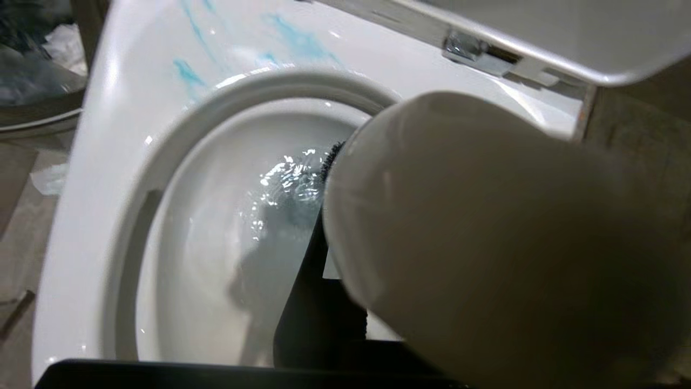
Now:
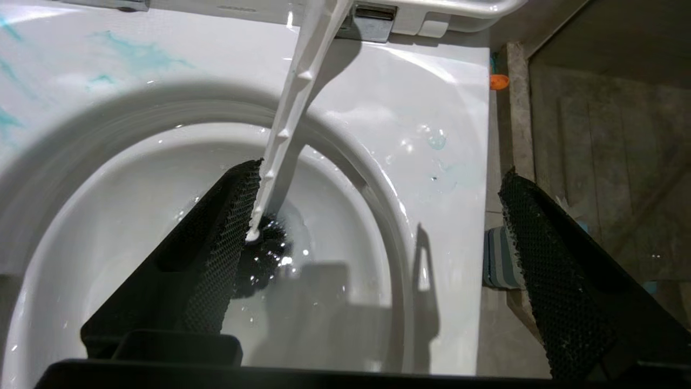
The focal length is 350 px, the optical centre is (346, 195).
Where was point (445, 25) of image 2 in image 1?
[556, 79]
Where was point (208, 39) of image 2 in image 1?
[356, 40]
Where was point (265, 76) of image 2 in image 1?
[395, 84]
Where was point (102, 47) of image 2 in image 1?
[271, 28]
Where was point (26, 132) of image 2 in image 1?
[205, 89]
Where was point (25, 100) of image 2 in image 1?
[207, 62]
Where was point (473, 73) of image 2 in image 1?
[562, 120]
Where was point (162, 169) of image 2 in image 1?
[276, 128]
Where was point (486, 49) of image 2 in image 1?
[579, 102]
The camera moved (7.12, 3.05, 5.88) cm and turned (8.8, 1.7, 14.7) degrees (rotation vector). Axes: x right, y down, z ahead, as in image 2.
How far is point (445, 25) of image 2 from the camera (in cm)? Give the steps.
Same point in image 1: (556, 79)
Lens distortion: small
Corrected for the turn = (556, 79) rotated by (-8.8, -1.7, -14.7) degrees = (506, 93)
Parallax in y = 93 - 25 = 68 px
Pixels from centre = 93 - 195 = -102 px
Depth = (focal length · move down - pixels from centre · move ahead) / parallax = (350 · 3.05 - (-102) · 5.88) / 68 = (1067.5 - (-599.76)) / 68 = 1667.26 / 68 = 24.5 cm
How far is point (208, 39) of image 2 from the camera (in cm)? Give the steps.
Same point in image 1: (356, 40)
Lens distortion: small
Corrected for the turn = (356, 40) rotated by (-8.8, -1.7, -14.7) degrees = (314, 104)
Parallax in x = 314 - 208 = 106 px
Pixels from centre = 314 - 346 = -32 px
Depth = (focal length · move right - pixels from centre · move ahead) / parallax = (350 · 7.12 - (-32) · 5.88) / 106 = (2492 - (-188.16)) / 106 = 2680.16 / 106 = 25.3 cm
